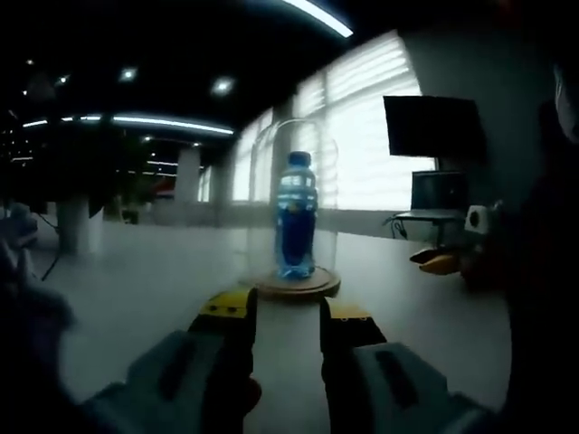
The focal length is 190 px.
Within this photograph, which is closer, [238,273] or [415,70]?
[238,273]

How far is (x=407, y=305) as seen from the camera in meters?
0.21

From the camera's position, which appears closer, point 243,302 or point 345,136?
point 243,302

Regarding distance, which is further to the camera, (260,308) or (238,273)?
(238,273)

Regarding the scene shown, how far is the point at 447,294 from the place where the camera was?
215 millimetres

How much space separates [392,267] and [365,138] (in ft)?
4.80

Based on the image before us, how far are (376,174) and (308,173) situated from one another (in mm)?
1379

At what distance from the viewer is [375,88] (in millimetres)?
1446

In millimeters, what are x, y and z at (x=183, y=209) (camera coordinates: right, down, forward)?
(-671, -3, 1018)

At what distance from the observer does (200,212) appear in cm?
108.0

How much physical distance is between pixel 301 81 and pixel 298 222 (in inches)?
115.15

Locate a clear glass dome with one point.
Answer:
[294,136]

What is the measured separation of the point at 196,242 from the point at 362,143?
1.58 m

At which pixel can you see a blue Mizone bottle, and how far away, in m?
(296, 221), 0.299 m

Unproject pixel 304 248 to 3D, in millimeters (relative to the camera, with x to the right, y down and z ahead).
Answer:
(16, 61, 301)

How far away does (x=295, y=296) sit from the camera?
24.3 centimetres

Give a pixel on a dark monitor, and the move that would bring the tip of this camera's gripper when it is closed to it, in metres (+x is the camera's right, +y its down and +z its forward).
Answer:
(431, 127), offset (0.742, -0.496, 0.637)

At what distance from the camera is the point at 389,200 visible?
1380 millimetres

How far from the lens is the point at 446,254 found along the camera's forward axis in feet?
0.73

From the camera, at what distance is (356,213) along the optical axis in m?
1.66
